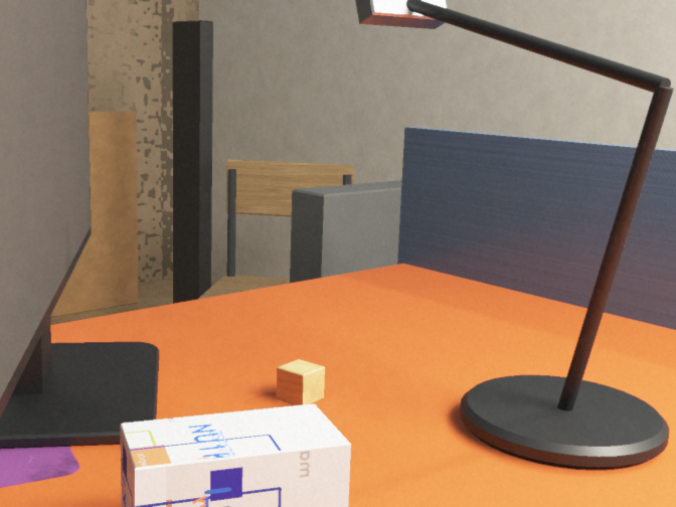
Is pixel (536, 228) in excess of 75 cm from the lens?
Yep.
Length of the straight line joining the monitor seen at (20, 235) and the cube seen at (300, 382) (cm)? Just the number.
26.9
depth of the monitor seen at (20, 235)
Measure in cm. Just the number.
53.1
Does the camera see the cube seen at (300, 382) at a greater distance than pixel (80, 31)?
Nope.
